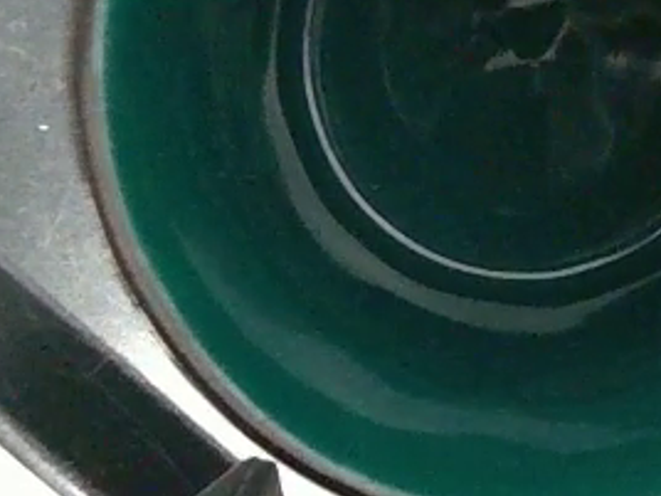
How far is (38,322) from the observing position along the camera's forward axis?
0.203 metres

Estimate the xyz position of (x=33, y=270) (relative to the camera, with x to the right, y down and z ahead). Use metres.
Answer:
(-0.054, 0.005, 0.203)

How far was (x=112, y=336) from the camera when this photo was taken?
0.669ft

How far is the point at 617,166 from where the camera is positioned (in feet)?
0.500

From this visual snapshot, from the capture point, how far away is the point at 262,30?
139 millimetres

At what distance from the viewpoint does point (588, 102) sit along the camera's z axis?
0.153m

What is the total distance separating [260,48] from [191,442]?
0.092 m

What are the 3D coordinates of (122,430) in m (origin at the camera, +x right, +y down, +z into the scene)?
(-0.038, 0.034, 0.200)

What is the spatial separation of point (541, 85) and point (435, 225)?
2.5 centimetres

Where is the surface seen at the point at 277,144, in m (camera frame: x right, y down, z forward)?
(-0.007, -0.013, 0.144)

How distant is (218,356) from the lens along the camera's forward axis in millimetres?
99

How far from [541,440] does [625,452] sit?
0.010 meters

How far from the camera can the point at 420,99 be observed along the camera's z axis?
0.156 m

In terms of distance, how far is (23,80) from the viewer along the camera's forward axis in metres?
0.195

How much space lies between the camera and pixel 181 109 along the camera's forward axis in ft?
0.372
